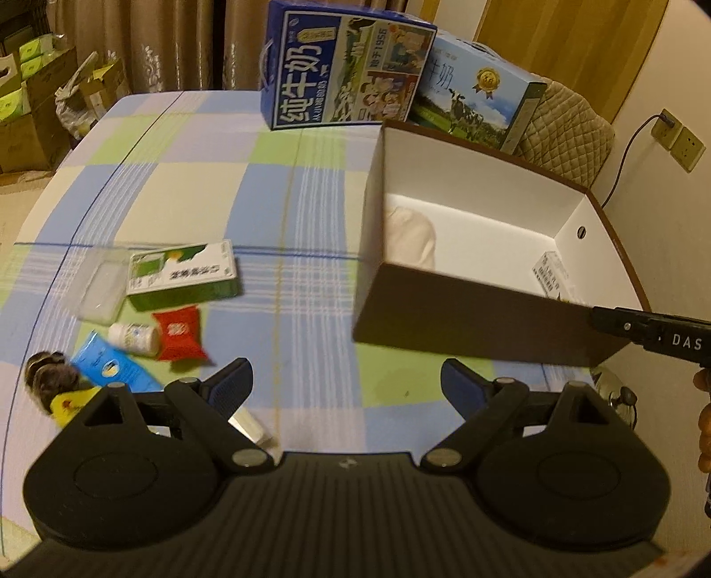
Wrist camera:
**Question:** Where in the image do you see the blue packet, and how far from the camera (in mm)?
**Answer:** column 111, row 367, 240 millimetres

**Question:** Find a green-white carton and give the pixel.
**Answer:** column 182, row 276

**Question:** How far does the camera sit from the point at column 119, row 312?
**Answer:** It's about 286 millimetres away.

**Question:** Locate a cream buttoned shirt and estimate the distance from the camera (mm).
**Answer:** I can't spot any cream buttoned shirt.

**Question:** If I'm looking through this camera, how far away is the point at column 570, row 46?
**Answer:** Approximately 504 millimetres.

